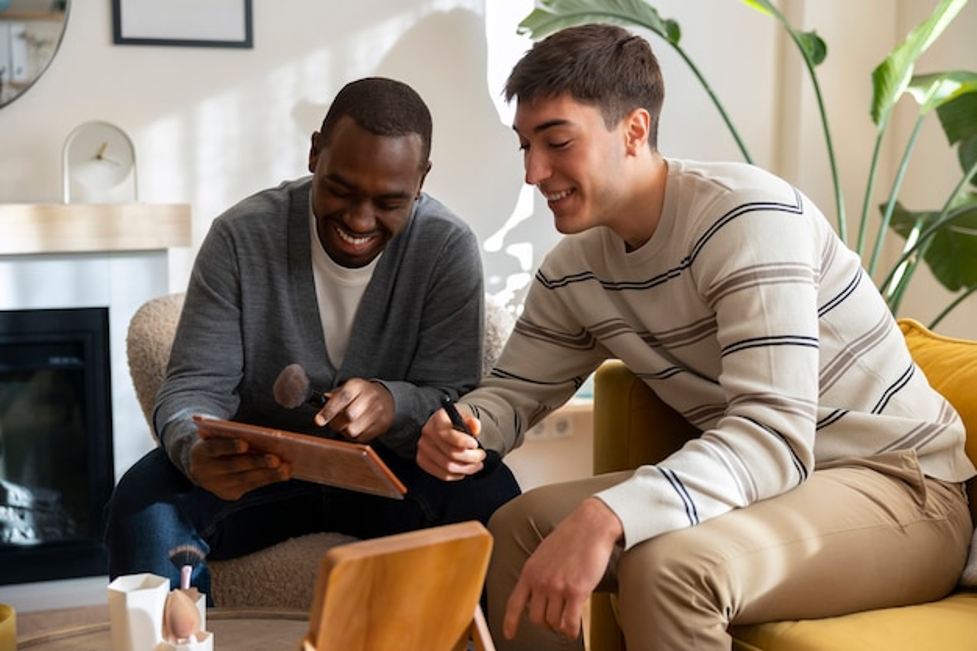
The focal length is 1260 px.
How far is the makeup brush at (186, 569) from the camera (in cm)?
178.2
